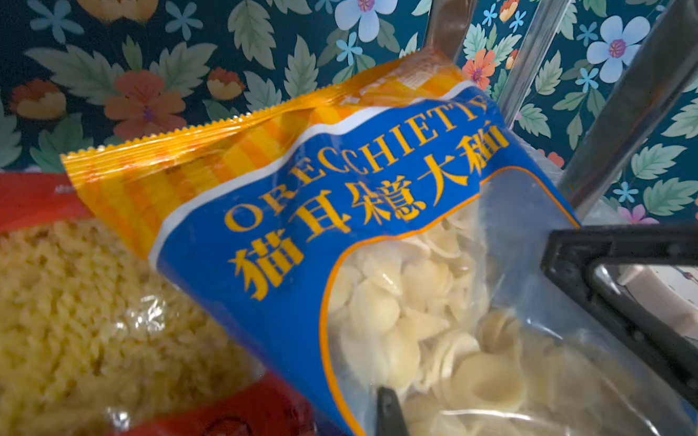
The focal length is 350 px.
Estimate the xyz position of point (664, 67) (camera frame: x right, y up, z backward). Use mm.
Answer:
(139, 62, -140)

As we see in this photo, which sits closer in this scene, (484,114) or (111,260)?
(484,114)

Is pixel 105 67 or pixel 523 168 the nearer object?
pixel 523 168

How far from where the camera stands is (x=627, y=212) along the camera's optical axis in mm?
548

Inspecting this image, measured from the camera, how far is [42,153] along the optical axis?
0.361 m

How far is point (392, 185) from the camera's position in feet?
0.405

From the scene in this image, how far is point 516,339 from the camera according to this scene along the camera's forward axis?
116 millimetres

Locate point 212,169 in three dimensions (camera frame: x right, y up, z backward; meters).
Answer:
(-0.043, 0.015, -0.116)

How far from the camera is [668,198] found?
492 millimetres

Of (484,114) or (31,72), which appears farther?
(31,72)

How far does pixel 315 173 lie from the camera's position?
11.6cm

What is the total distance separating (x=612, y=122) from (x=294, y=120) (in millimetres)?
158

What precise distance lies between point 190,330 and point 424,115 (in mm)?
152

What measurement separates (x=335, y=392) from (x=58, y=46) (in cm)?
38.1

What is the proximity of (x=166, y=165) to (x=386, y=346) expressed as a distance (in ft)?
0.280

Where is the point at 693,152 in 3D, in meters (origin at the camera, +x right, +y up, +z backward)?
(0.488, 0.086, -0.451)

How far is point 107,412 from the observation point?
0.156 m

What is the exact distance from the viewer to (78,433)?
0.489 feet

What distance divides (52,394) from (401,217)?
0.515 ft

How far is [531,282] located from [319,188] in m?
0.081

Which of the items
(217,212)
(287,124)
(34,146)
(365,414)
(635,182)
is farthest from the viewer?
(635,182)

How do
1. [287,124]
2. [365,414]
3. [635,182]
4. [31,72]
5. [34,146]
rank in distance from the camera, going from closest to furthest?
[365,414] → [287,124] → [31,72] → [34,146] → [635,182]

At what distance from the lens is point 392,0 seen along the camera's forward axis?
0.433 meters
